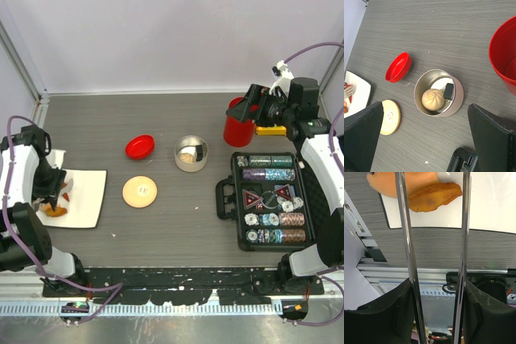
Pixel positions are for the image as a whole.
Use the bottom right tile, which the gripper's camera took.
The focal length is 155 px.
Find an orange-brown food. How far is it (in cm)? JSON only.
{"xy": [431, 195], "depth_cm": 17.8}
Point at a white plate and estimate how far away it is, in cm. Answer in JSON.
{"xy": [503, 204], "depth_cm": 19.1}
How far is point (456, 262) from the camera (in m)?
0.319
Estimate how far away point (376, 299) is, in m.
0.087
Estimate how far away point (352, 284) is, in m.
0.365
